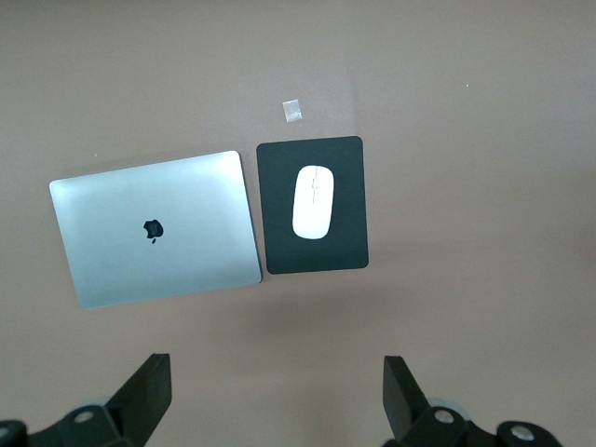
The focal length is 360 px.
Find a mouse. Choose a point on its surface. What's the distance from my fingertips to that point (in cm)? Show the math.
Where the fingertips would meet: pixel (278, 364), depth: about 16.4 cm
Mouse: pixel (313, 195), depth: about 55.8 cm
Ahead = object depth - fingertip depth = 55.8 - 16.4 = 39.4 cm
Right of the fingertips: about 3.0 cm
Down from the fingertips: about -11.2 cm
Distance = sqrt(ahead^2 + right^2 + down^2) = sqrt(39.4^2 + 3.0^2 + (-11.2)^2) = 41.1 cm
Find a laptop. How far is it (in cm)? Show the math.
Pixel: (158, 230)
Edge pixels: (64, 247), (249, 216)
Size in the image = sqrt((249 - 64)^2 + (247 - 216)^2) = 188 px
Physical size: about 30.4 cm
Distance = focal length * physical size / size in the image = 360 * 30.4 / 188 = 58.2 cm
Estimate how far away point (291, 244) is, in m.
0.575
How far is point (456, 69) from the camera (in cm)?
53.4
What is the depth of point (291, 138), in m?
0.552
